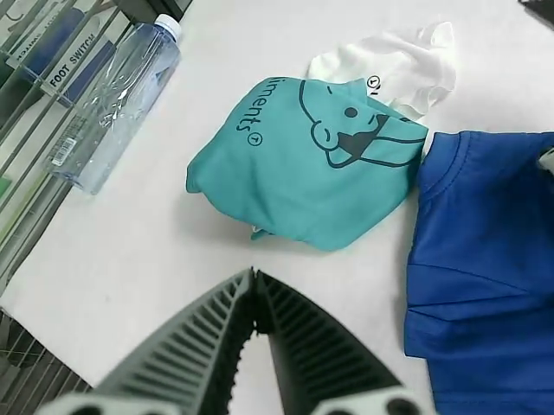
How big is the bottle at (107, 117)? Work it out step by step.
Real size ≈ 23.2 cm
Edge pixels: (68, 181), (170, 17)
Apparent size = √((170 − 68)² + (181 − 17)²) = 193 px
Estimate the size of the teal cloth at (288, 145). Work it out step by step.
Real size ≈ 16.0 cm
Edge pixels: (236, 105), (383, 218)
Apparent size = √((383 − 236)² + (218 − 105)²) = 185 px
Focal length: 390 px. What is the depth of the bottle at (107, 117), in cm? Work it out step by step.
Depth = focal length × real size ÷ apparent size = 390 × 23.2 ÷ 193 = 46.9 cm
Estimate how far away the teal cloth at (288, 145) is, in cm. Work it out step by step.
Depth = focal length × real size ÷ apparent size = 390 × 16.0 ÷ 185 = 33.7 cm
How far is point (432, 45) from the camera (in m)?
0.352
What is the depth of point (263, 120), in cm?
31.7
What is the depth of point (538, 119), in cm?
30.0
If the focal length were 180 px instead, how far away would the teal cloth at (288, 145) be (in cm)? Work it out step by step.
Depth = focal length × real size ÷ apparent size = 180 × 16.0 ÷ 185 = 15.6 cm
